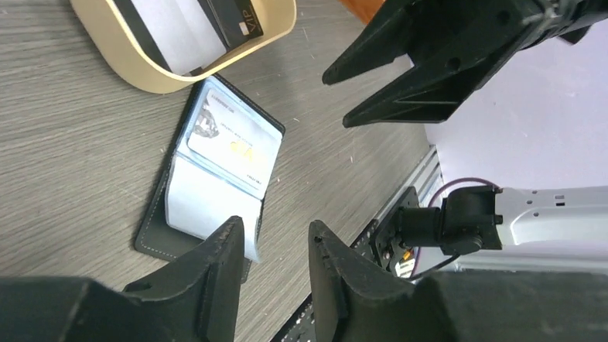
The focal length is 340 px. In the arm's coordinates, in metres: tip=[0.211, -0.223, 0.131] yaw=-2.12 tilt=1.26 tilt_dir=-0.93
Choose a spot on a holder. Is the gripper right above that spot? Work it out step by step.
Holder: pixel (172, 234)
Where the gripper would land: (144, 233)
Error right in the image ≈ 0.021 m
Error up in the image ≈ 0.001 m
Image right, in the arm's axes = (cos(yaw), sin(yaw)) = (cos(-2.12), sin(-2.12)) = (-0.522, -0.853)
Image up, in the arm's axes = (-sin(yaw), cos(yaw)) = (0.853, -0.522)
Move = error right × image right + error up × image up = 0.021 × (-0.522, -0.853) + 0.001 × (0.853, -0.522) = (-0.010, -0.018) m
Goal = tip + move = (0.211, -0.223) + (-0.010, -0.018) = (0.201, -0.241) m
Length of the move = √((-0.010)² + (-0.018)²) = 0.021 m
Lined up (within 0.02 m)? 0.021 ≥ 0.02, so no
